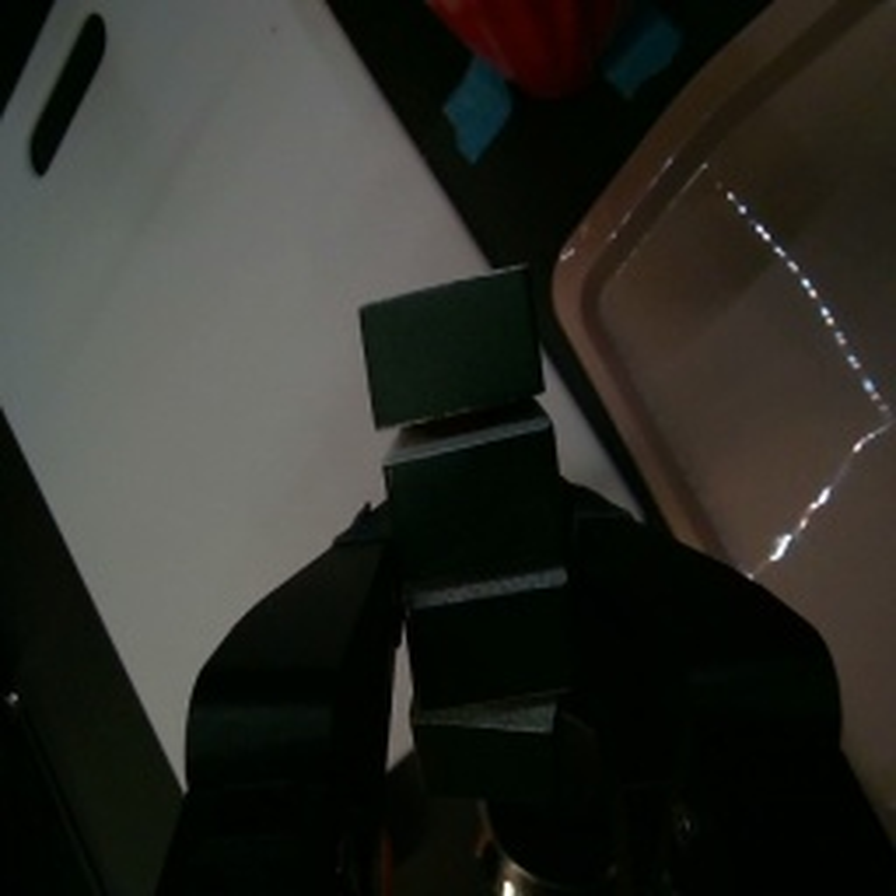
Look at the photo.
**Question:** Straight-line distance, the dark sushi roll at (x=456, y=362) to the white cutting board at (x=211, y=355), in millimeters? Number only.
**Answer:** 229

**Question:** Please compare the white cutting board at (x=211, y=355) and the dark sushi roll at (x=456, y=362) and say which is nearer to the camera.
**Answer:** dark sushi roll

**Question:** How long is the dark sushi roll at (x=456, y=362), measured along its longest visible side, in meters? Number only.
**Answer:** 0.035

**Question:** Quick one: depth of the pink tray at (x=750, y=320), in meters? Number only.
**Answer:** 0.206

